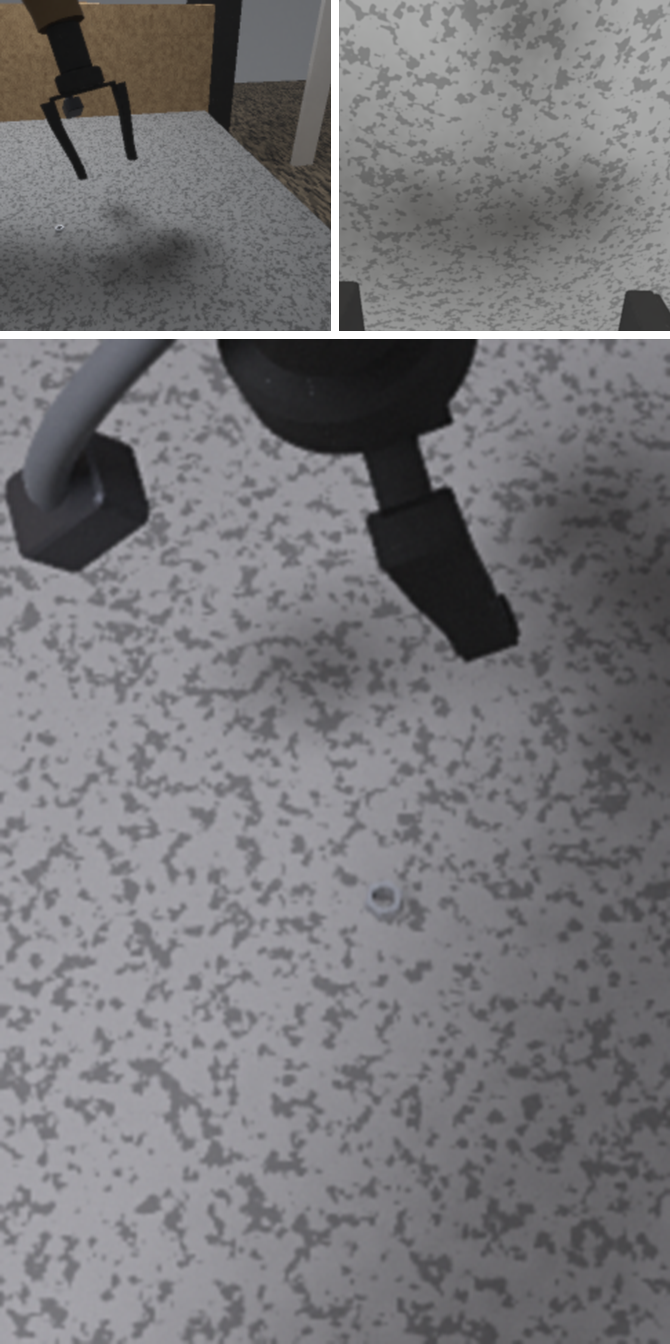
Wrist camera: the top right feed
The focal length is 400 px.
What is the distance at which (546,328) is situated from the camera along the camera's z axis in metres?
0.406

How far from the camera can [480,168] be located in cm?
24.3

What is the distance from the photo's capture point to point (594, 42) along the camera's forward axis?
19.4 centimetres

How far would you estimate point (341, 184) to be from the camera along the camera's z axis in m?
0.238

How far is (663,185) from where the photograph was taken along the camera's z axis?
27.6cm

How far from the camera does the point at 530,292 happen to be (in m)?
0.353

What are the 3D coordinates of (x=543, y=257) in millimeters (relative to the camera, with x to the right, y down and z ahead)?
(30, 71, 318)

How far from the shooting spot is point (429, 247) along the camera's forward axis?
0.955 ft

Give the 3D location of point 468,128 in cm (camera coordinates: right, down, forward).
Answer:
(-2.0, -2.0, 22.1)

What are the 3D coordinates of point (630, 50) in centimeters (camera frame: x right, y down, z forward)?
(6.3, -5.7, 20.0)

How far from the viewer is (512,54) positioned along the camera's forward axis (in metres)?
0.193

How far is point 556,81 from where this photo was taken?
0.679 feet
